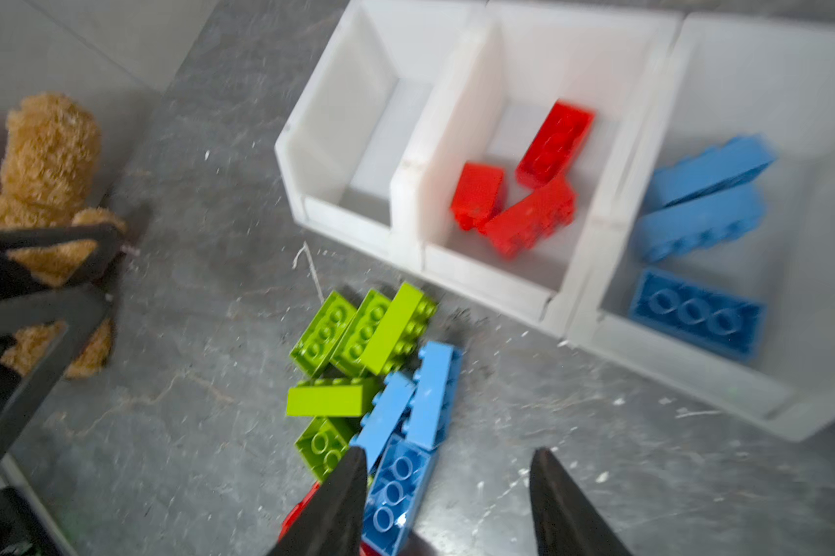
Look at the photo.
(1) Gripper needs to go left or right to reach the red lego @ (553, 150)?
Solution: That's right.
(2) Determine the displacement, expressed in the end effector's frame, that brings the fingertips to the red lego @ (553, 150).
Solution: Shift 79 millimetres to the right, 54 millimetres up and 197 millimetres forward.
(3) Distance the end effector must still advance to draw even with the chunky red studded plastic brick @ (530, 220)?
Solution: Still 156 millimetres.
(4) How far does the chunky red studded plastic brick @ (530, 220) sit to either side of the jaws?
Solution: Close to 56 millimetres to the right.
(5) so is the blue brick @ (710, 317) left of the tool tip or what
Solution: no
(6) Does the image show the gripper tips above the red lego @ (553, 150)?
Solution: No.
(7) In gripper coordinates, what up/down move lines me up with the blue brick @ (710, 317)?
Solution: It's 20 millimetres down.
